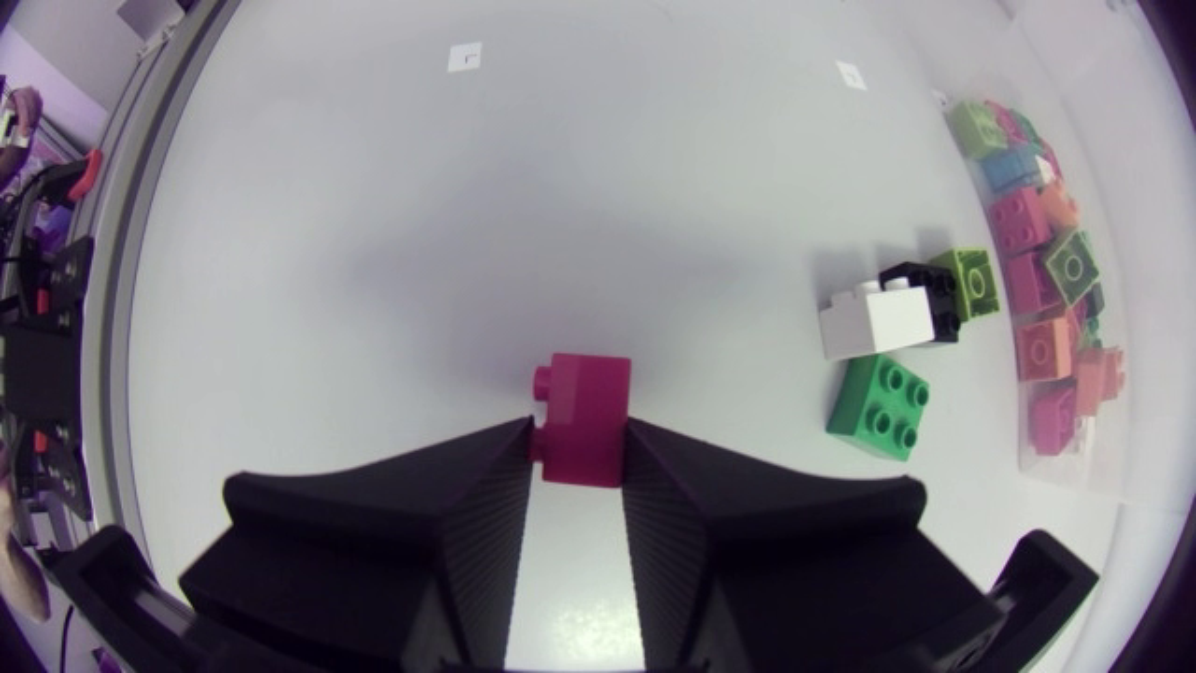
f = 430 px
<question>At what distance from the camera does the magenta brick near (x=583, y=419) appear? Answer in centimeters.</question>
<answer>I'd say 10.2cm.</answer>
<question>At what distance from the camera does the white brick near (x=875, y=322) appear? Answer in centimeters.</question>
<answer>I'd say 11.2cm.</answer>
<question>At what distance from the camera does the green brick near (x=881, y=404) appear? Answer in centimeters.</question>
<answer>I'd say 11.9cm.</answer>
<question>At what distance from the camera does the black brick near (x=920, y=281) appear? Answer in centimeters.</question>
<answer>I'd say 12.6cm.</answer>
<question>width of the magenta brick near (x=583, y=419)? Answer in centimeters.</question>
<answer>It's about 2.1cm across.</answer>
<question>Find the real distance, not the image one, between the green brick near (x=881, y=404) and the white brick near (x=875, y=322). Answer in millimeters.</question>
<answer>Approximately 32mm.</answer>
